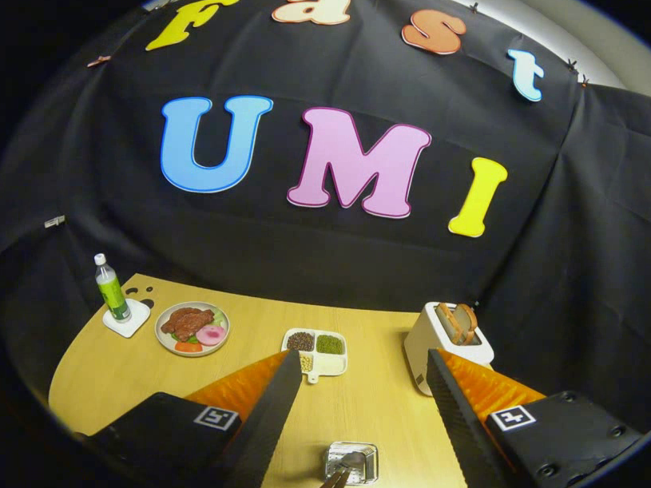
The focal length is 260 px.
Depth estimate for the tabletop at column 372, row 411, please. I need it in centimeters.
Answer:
The camera is 43.1 centimeters from the tabletop at column 372, row 411.
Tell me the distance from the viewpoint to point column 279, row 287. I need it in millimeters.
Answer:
Around 846 millimeters.
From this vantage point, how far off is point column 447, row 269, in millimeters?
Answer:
Estimated at 858 millimeters.
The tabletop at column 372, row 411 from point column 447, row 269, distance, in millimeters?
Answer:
Around 627 millimeters.
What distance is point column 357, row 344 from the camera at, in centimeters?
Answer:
Depth: 65.2 centimeters.
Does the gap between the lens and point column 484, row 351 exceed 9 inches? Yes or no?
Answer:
Yes.
